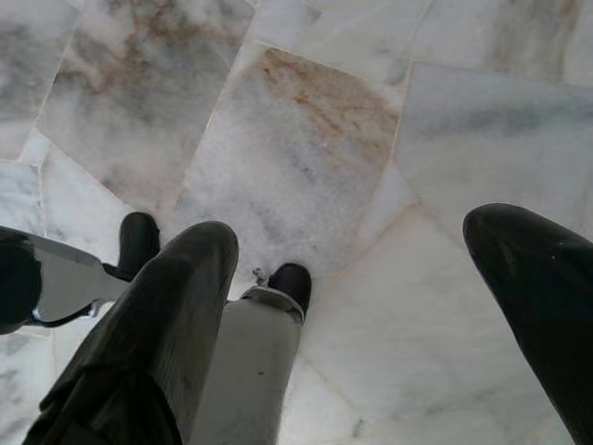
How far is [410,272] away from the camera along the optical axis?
61.2 centimetres

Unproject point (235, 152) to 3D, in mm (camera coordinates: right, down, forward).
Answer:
(-104, -115, 648)

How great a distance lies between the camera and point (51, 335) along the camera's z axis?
68.0 centimetres

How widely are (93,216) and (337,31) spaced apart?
0.537 metres

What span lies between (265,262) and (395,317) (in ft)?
0.764

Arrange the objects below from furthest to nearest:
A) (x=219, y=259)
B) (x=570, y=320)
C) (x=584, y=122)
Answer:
(x=584, y=122), (x=219, y=259), (x=570, y=320)

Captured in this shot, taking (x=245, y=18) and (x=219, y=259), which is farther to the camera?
(x=245, y=18)

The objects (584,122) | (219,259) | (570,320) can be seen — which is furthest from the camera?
(584,122)

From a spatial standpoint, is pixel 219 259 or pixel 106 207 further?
pixel 106 207

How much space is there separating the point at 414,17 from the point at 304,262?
0.451 m

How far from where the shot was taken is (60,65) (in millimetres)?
681

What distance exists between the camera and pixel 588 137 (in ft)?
1.945

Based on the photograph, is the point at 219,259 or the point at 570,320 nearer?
the point at 570,320

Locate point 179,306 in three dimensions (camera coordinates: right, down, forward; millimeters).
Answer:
(-20, 15, 65)

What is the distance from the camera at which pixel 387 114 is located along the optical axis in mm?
622

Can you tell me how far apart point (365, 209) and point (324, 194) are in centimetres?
7.2

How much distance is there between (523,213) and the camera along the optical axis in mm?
89

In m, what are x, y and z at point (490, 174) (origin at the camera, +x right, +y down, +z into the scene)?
(0.315, -0.072, 0.603)

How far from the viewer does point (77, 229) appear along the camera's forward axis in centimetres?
67.4

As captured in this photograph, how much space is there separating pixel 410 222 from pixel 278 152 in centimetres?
25.0

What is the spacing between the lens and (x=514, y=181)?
23.64 inches

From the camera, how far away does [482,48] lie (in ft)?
2.007

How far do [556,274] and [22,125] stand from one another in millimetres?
849
